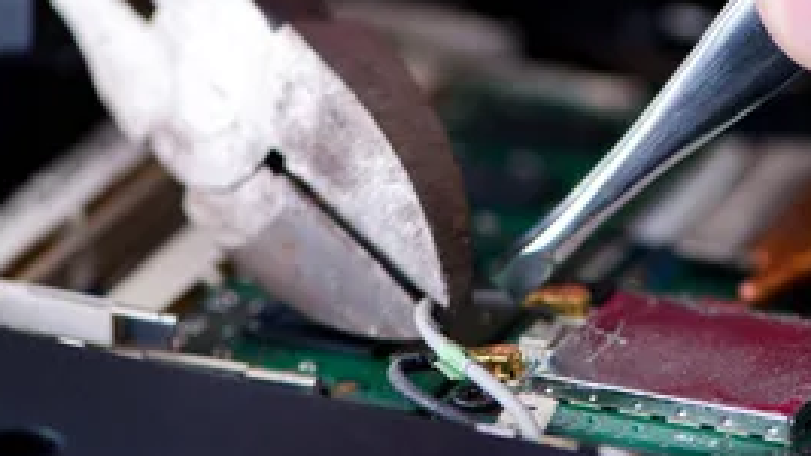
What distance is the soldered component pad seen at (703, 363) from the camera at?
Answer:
274 mm
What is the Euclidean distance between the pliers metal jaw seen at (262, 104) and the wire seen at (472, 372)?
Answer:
26 mm
